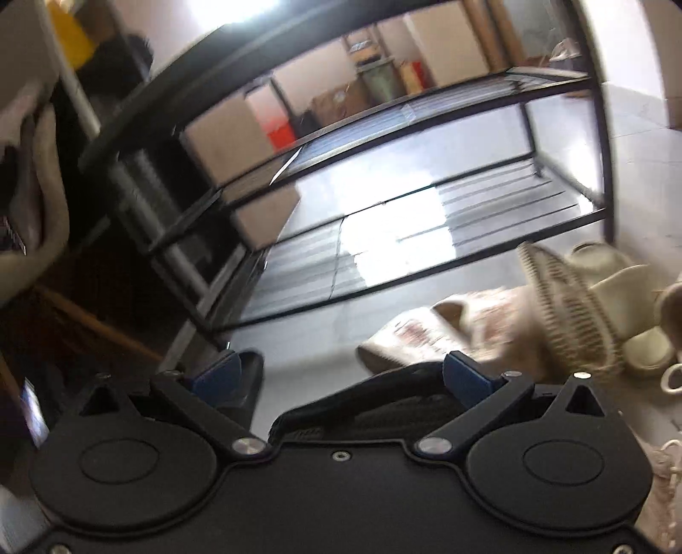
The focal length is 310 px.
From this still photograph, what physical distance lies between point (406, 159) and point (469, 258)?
0.739 m

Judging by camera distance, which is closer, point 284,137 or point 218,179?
point 218,179

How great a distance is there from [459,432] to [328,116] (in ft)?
9.637

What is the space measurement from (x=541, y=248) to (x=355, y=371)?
11.96 inches

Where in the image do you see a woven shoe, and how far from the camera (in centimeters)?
(567, 307), 26.0 centimeters

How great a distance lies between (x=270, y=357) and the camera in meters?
0.533

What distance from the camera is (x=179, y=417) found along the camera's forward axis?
68 mm

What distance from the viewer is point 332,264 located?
0.681 metres

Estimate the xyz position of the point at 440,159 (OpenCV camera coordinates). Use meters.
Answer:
(0.304, -0.378, 0.901)

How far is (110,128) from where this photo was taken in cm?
32.9

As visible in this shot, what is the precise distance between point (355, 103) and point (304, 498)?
115.79 inches

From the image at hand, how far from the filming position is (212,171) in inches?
29.20

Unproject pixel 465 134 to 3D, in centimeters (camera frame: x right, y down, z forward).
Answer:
(44.3, -53.0, 99.9)

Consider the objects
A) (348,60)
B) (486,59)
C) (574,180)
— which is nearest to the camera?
(574,180)

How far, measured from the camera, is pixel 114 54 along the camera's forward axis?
44.9 centimetres

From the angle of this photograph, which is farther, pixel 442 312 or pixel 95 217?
pixel 95 217

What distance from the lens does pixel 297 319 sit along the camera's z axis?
0.583 metres

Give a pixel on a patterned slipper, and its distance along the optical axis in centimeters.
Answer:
[431,333], 32.9 centimeters

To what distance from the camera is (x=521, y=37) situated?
5.215 feet

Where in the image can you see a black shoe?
[375,396]
